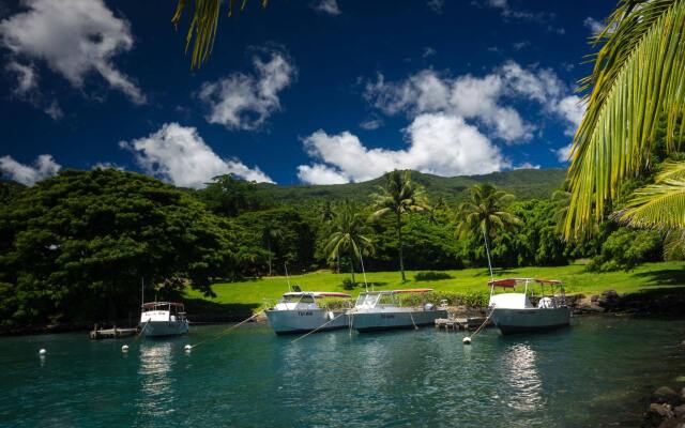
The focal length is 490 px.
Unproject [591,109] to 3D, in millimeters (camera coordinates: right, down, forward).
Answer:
(1756, -736, 3465)

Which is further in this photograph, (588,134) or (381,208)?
(381,208)

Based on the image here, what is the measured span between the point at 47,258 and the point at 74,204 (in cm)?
582

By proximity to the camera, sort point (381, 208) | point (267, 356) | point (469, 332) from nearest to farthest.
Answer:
point (267, 356) < point (469, 332) < point (381, 208)

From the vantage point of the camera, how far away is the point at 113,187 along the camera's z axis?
5247cm

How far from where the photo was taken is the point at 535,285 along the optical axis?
52.5 m

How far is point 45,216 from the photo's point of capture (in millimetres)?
48188

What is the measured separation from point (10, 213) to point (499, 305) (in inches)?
1873

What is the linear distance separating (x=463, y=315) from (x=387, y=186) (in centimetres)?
2838

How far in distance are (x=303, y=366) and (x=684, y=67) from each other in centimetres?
2489

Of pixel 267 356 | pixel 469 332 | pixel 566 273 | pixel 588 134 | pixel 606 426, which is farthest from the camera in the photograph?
pixel 566 273

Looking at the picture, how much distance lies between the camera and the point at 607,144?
3.31m

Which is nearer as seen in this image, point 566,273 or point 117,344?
point 117,344

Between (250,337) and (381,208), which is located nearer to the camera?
(250,337)

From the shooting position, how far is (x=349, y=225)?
72.8 meters

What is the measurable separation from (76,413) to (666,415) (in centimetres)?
1921

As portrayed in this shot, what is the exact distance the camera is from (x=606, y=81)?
3.46 m

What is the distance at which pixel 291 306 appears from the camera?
42250mm

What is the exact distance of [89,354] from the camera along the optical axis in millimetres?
33625

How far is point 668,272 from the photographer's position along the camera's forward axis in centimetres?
4869

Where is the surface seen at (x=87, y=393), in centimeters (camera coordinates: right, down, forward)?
(-1119, 786, 2153)

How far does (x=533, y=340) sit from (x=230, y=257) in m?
36.7

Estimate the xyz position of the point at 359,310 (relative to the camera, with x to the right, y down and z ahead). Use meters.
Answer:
(1.39, 8.09, 41.00)
